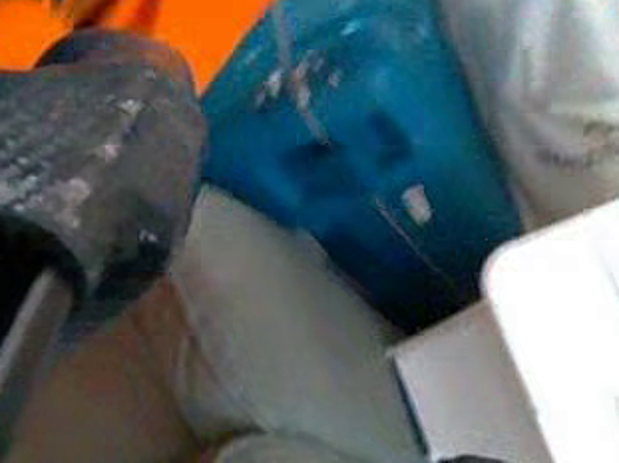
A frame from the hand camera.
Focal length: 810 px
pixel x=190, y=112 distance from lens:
8.6 cm.
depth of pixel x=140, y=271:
6.7 cm.
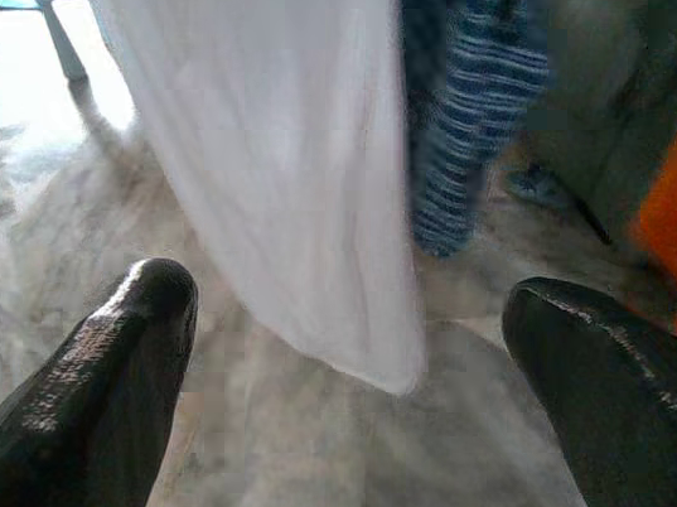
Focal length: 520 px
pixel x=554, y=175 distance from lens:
99.7 cm.
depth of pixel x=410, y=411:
80.4 cm.
